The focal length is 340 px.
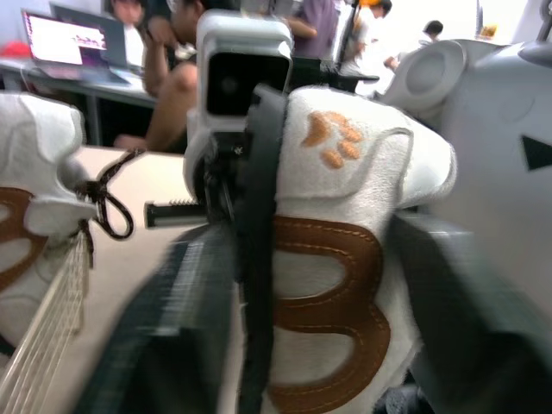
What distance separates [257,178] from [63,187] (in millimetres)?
144

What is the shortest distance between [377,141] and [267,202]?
3.4 centimetres

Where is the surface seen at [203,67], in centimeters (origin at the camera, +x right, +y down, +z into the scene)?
(-3.5, -6.4, 16.2)

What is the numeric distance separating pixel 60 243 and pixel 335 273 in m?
0.18

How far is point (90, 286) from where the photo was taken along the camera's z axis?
0.32 metres

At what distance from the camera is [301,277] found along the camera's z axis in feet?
0.30

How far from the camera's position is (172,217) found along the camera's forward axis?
18.8 cm

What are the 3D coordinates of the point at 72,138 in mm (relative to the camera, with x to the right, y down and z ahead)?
(-107, -33, 176)

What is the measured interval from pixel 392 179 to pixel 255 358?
6.3 cm

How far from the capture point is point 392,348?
100 mm

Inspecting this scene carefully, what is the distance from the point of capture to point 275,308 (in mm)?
92

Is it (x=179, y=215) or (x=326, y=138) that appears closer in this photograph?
(x=326, y=138)

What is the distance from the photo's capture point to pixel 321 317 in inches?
3.60

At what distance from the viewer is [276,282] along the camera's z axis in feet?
0.30

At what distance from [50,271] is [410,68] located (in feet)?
1.03

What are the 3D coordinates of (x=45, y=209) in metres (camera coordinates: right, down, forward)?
(-0.120, 0.003, 0.175)

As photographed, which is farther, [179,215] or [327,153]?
[179,215]

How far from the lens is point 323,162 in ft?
0.29

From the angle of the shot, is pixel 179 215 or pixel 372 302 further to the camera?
pixel 179 215

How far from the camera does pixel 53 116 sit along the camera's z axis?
17.2 cm
